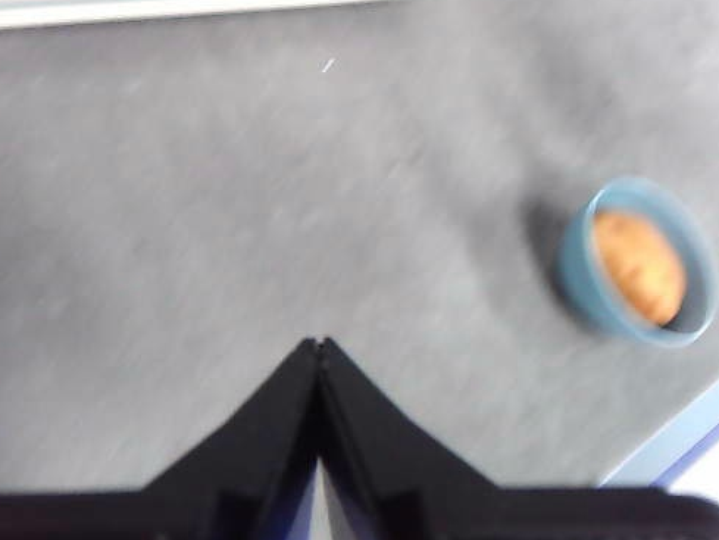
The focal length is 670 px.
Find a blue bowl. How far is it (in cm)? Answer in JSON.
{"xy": [588, 287], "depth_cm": 46.5}
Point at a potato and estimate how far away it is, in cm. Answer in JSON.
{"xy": [644, 265], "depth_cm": 47.2}
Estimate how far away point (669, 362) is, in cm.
52.9
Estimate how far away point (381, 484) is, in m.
0.078
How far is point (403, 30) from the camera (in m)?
0.547
